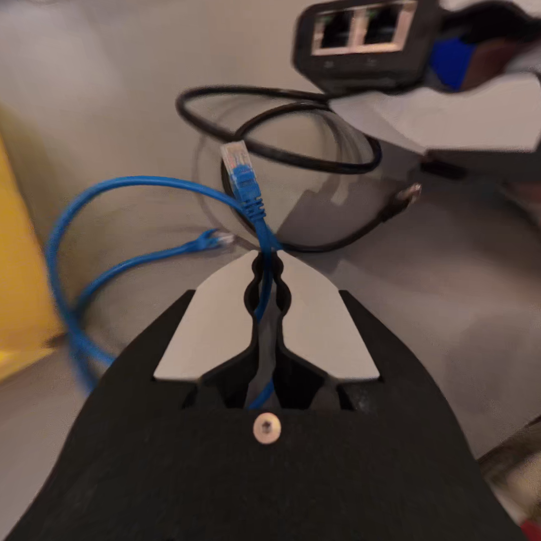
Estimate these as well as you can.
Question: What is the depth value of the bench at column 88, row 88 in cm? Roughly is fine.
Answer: 22

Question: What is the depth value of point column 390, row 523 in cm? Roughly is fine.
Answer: 4

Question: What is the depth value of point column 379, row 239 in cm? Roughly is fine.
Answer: 19

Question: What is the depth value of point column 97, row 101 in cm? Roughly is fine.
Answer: 22

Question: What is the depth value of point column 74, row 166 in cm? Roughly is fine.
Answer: 20

